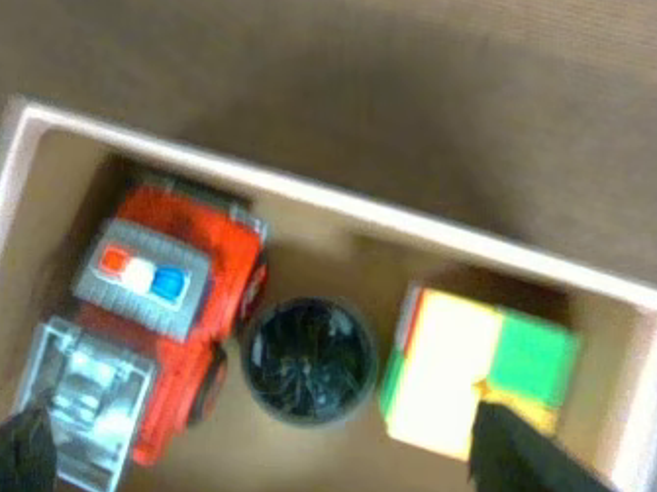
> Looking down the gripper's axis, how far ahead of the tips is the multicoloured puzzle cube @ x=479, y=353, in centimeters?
10.2
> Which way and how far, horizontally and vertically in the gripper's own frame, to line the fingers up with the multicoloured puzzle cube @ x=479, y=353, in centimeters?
7.8 to the right, then 6.2 down
